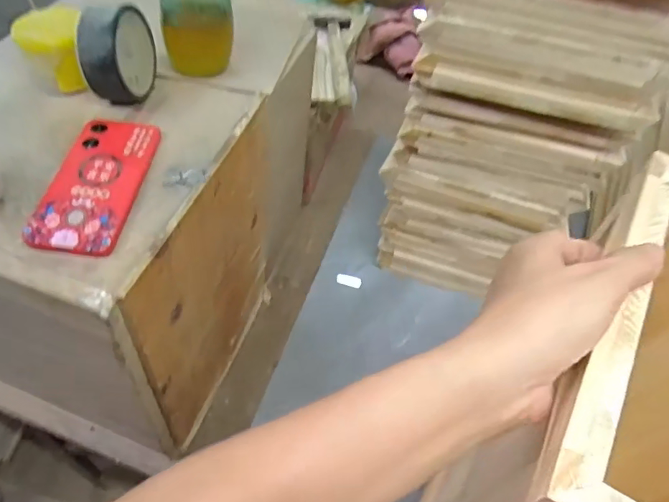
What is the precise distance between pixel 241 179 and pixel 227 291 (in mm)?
153

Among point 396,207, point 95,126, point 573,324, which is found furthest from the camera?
point 396,207

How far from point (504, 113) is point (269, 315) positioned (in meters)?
0.44

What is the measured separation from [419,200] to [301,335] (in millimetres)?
268

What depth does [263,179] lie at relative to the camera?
2.053 ft

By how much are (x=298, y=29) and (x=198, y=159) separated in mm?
258

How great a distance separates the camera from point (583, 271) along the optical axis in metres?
0.26

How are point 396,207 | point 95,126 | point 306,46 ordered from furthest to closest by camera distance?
point 396,207
point 306,46
point 95,126

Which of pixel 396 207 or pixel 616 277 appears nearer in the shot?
pixel 616 277

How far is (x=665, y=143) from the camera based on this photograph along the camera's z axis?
31.81 inches

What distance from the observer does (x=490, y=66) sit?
0.56m

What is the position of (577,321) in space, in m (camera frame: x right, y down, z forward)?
(0.113, 0.034, 0.253)

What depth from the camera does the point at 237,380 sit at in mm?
723

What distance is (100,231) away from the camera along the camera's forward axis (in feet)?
1.34

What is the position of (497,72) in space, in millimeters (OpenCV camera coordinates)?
(170, -190, 566)

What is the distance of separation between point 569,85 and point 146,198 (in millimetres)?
444

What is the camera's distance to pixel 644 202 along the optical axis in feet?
1.10

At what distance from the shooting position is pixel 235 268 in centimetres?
62.0

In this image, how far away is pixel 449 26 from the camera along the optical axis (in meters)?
0.55

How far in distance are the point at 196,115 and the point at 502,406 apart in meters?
0.42

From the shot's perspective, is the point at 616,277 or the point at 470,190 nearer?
the point at 616,277

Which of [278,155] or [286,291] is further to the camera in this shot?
[286,291]

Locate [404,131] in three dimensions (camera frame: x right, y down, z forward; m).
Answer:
(0.088, -0.155, 0.673)
